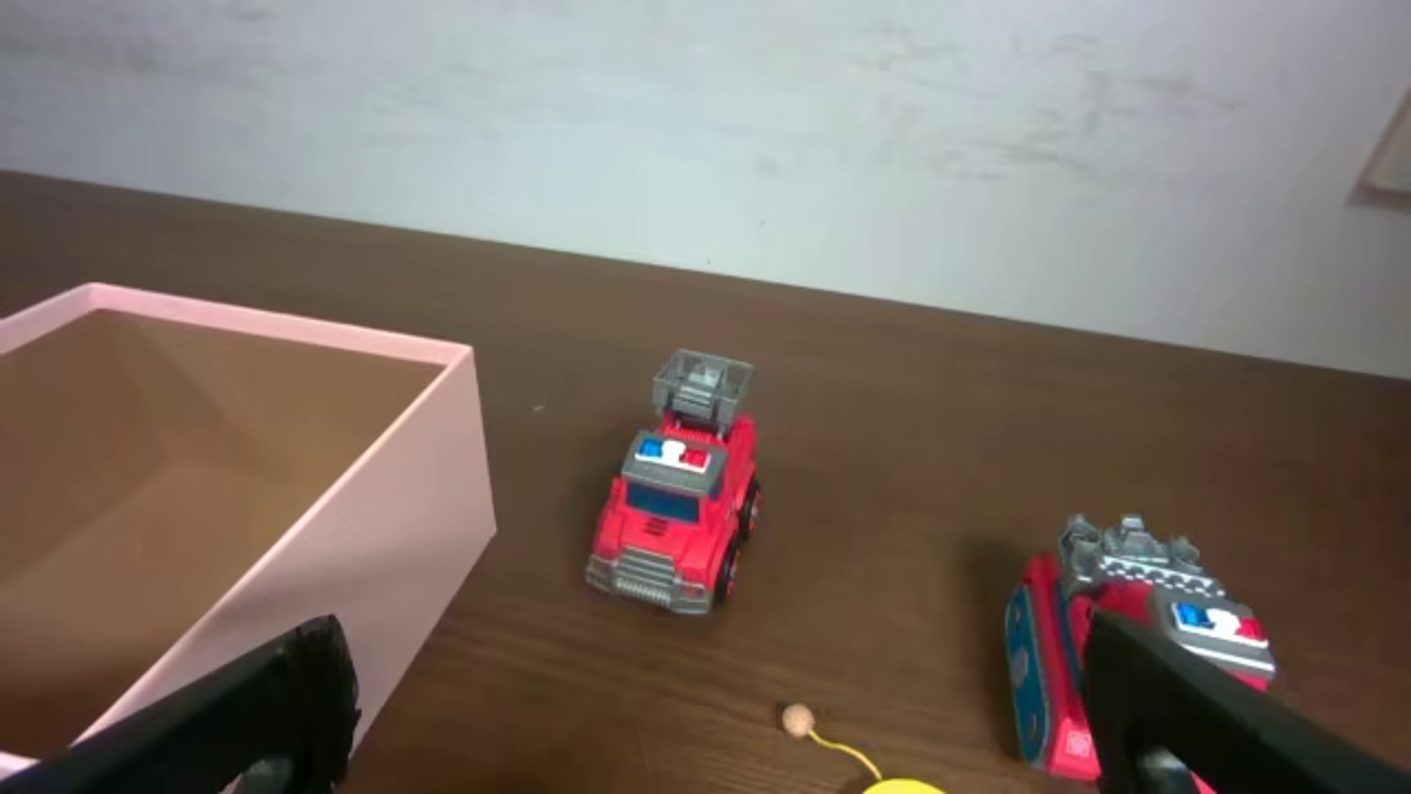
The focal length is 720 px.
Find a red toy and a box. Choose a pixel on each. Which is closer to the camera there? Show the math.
Red toy: at (677, 519), depth ≈ 30.0 cm
Box: at (248, 477), depth ≈ 35.7 cm
Depths: 30.0 < 35.7
Closer to the camera: red toy
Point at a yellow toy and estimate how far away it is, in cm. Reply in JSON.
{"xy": [801, 724], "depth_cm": 26.8}
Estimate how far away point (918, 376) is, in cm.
50.8
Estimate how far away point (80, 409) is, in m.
0.315
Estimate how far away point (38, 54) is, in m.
0.661
